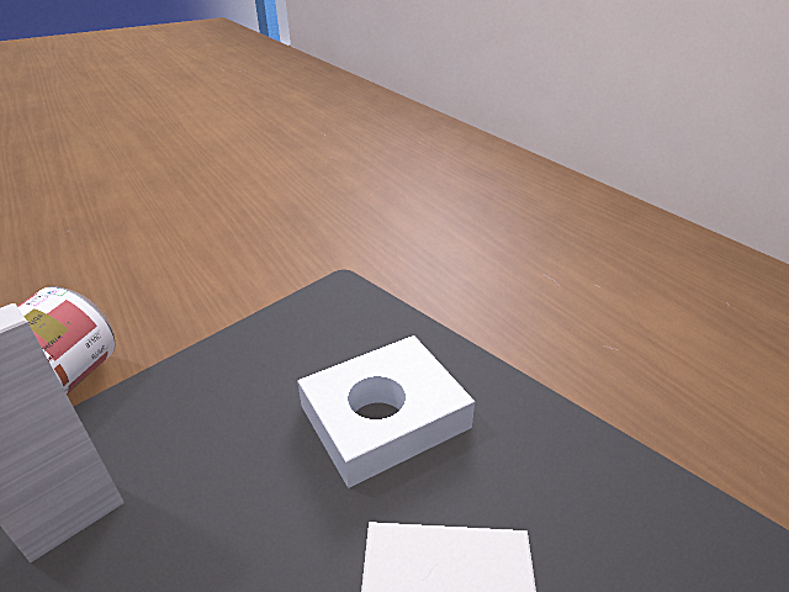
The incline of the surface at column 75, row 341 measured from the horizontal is 67 degrees.
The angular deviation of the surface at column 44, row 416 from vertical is 0 degrees.
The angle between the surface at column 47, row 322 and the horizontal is 31 degrees.
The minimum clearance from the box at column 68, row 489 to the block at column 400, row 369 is 94 millimeters.
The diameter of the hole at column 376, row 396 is 30 millimeters.
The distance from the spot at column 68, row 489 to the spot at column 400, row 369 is 161 millimeters.
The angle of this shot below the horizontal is 37 degrees.
